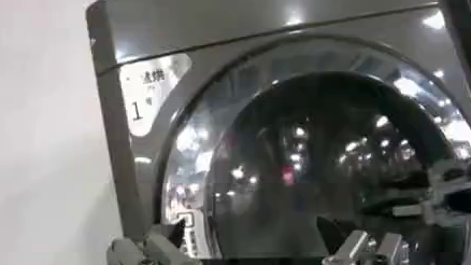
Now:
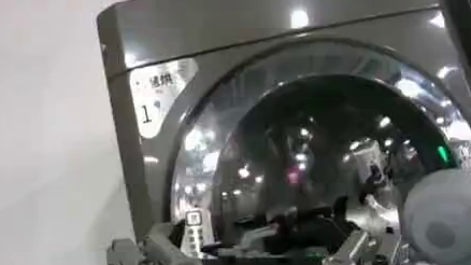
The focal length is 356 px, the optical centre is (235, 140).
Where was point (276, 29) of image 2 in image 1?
[272, 25]
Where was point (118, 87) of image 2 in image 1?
[108, 83]
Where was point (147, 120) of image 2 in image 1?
[138, 117]
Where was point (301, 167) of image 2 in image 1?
[297, 168]
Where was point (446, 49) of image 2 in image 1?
[446, 47]
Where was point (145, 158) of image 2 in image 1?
[136, 158]
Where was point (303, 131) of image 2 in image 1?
[299, 131]
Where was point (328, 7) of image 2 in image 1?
[325, 3]
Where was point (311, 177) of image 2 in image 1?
[307, 178]
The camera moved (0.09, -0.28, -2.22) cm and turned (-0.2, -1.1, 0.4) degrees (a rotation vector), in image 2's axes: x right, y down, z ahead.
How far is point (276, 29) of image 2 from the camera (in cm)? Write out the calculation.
Match in image 1: (272, 25)
Lens distortion: small
Without the rotation = (272, 25) rotated by (0.2, 1.1, -0.4) degrees = (278, 23)
Parallax in y = 23 - 29 = -6 px, too small to triangulate
Depth ≈ 62.4 cm
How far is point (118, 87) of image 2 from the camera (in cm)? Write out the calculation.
Match in image 1: (108, 83)
Lens distortion: small
Without the rotation = (108, 83) rotated by (0.2, 1.1, -0.4) degrees = (115, 83)
Parallax in y = 83 - 87 = -4 px, too small to triangulate
Depth ≈ 60.6 cm
